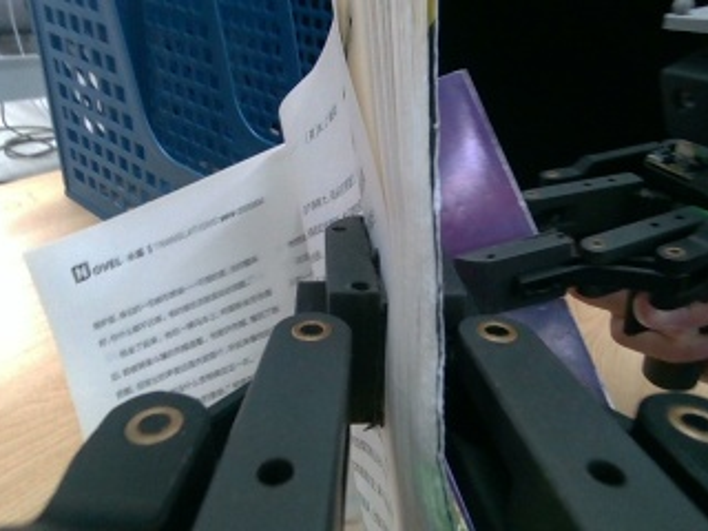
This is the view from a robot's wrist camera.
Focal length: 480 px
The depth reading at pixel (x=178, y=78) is 41.2 centimeters.
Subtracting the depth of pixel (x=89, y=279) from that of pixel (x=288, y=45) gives 27.6 centimeters.
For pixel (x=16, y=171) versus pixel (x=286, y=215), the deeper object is pixel (x=16, y=171).
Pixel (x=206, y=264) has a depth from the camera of 17.2 centimeters.
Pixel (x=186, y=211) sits 17.1 centimeters from the camera.
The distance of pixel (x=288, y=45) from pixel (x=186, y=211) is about 33.4 centimeters.
